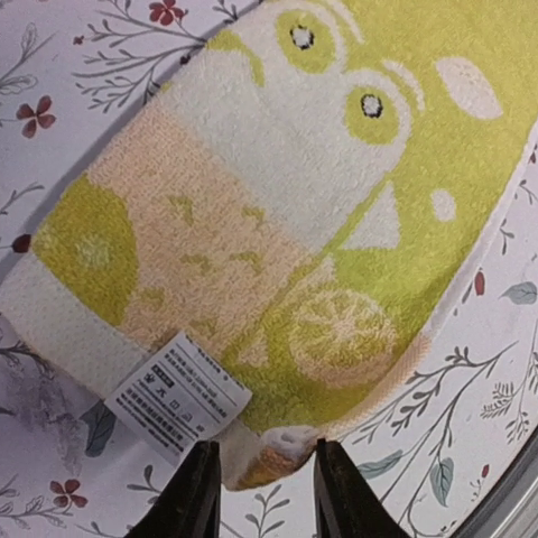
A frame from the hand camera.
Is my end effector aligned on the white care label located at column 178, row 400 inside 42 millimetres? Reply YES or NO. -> YES
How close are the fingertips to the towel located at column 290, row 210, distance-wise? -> 74 millimetres
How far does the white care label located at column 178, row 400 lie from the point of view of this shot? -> 112 millimetres
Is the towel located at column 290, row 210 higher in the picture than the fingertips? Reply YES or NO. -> YES
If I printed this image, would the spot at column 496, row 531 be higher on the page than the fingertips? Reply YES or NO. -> NO
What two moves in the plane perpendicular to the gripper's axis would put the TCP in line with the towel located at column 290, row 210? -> right by 7 millimetres; up by 51 millimetres
